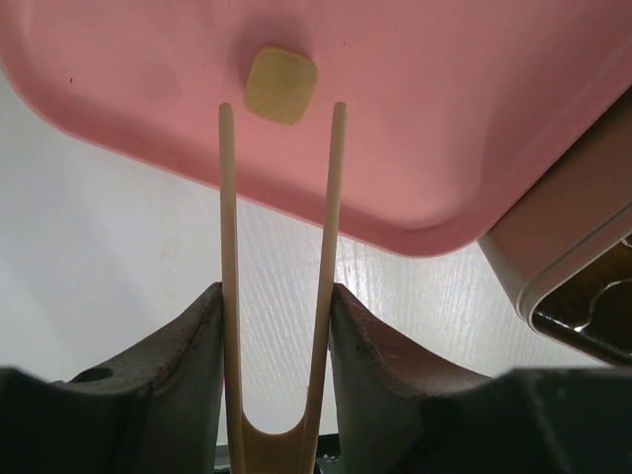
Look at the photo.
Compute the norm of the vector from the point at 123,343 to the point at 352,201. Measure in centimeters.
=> A string stretched from the point at 123,343 to the point at 352,201 would measure 18.0 centimetres.
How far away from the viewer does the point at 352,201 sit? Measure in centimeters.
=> The camera sees the point at 352,201 at a depth of 20.9 centimetres.
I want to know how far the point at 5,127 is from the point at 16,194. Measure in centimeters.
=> The point at 5,127 and the point at 16,194 sit about 3.5 centimetres from each other.
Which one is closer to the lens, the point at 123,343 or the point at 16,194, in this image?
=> Between the point at 123,343 and the point at 16,194, the one closer to the camera is the point at 16,194.
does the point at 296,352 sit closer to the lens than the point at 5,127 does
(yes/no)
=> No.
